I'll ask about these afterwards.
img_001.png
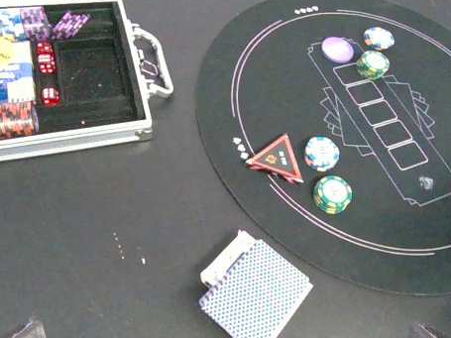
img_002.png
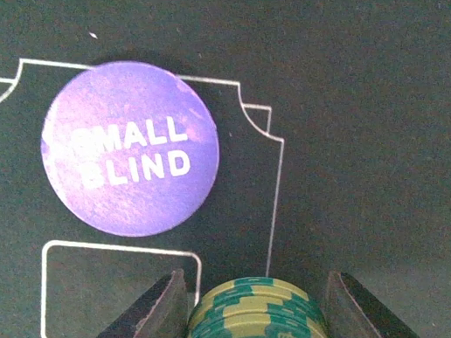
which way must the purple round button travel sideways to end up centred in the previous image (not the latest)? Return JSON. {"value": "left"}
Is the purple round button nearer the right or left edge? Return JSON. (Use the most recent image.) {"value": "left"}
